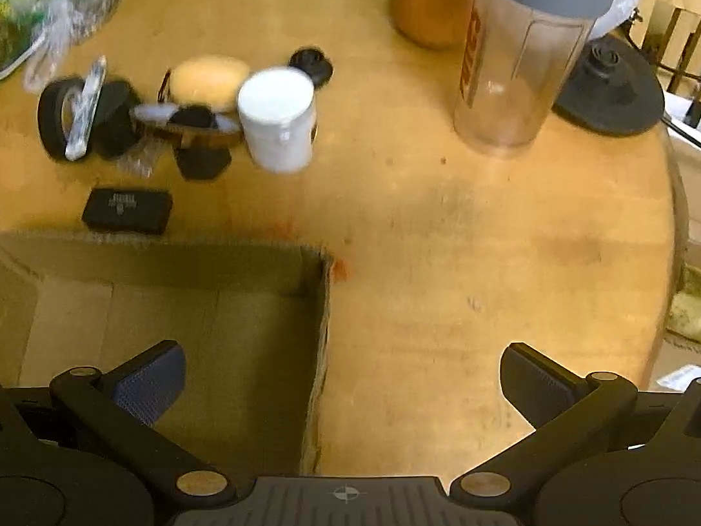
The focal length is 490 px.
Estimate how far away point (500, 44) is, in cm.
27.7
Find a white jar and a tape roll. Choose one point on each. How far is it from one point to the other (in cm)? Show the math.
White jar: at (279, 122), depth ≈ 31.3 cm
Tape roll: at (60, 121), depth ≈ 32.0 cm
Offset across the image ≈ 17.7 cm
Depth offset = 32.0 - 31.3 = 0.7 cm
Distance = √(offset across the image² + depth offset²) = √(17.7² + 0.7²) = 17.7 cm
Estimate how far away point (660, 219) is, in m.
0.344
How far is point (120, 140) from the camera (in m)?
0.347
